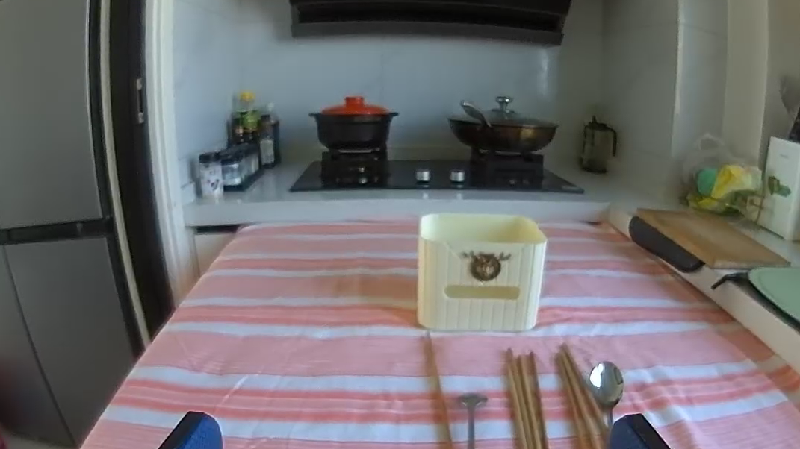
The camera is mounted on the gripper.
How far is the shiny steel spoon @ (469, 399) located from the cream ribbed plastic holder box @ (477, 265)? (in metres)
I'd say 0.171 metres.

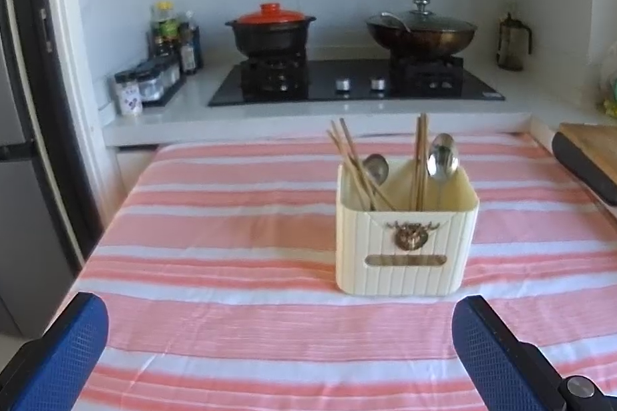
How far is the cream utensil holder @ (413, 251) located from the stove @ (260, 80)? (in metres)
I'd say 0.754 metres.

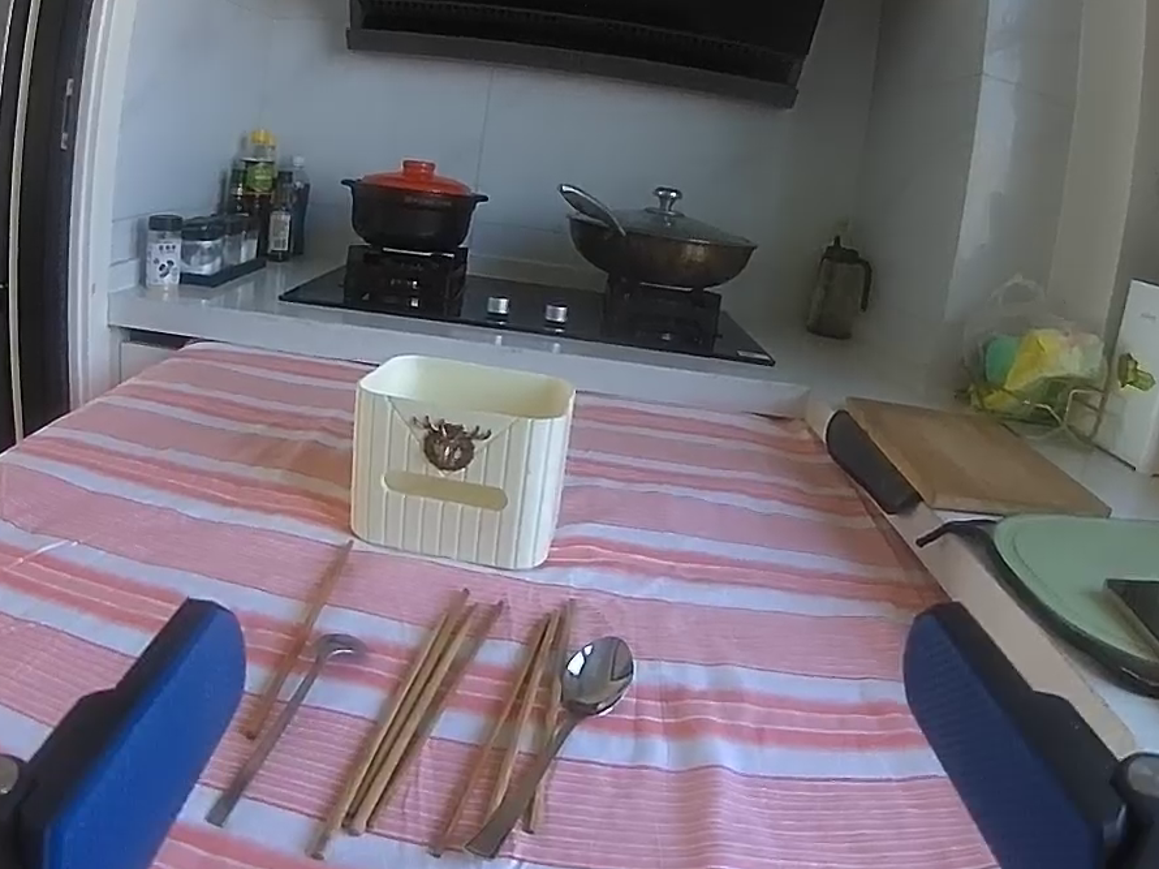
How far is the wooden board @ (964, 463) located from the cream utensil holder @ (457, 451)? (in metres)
I'd say 0.528 metres.

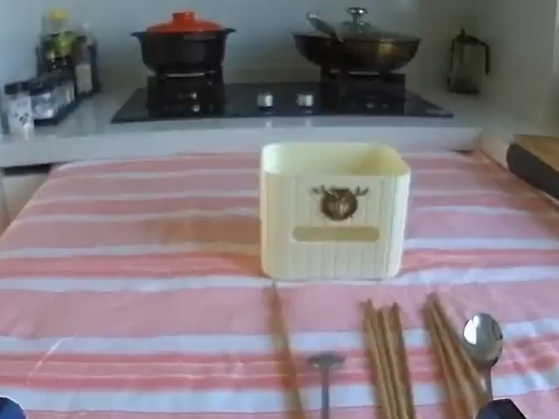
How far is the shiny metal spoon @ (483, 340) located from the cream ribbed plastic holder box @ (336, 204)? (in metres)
I'd say 0.206 metres.

